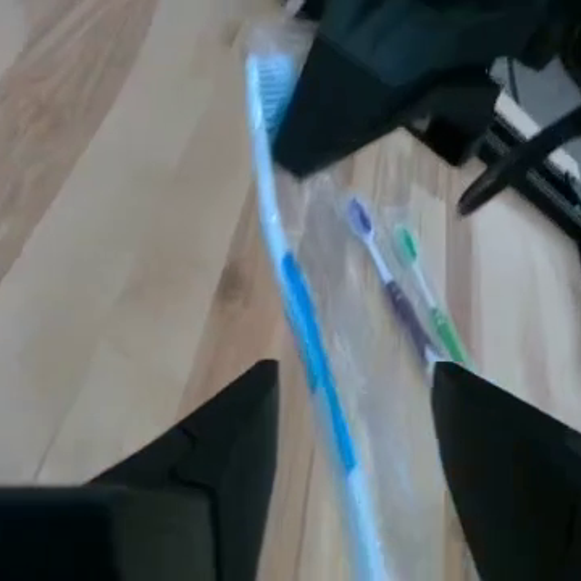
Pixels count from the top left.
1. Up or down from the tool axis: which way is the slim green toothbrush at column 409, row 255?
down
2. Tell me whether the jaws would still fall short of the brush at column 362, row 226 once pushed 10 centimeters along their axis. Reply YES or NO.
YES
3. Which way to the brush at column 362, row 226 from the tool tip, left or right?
right
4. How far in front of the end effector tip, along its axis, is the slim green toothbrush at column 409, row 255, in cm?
approximately 25.6 centimeters
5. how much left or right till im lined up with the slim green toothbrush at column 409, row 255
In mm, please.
60 millimeters to the right
